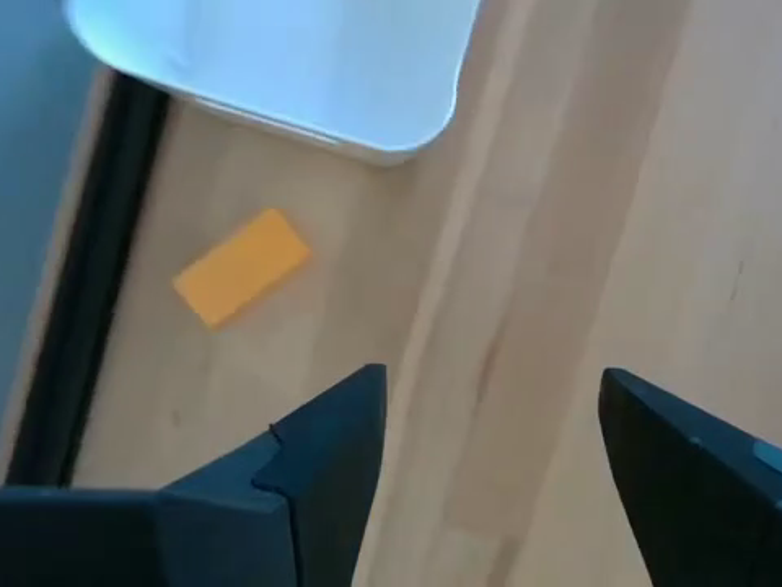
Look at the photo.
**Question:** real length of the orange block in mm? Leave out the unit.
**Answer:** 65

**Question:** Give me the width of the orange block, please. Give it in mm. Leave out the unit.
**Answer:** 31

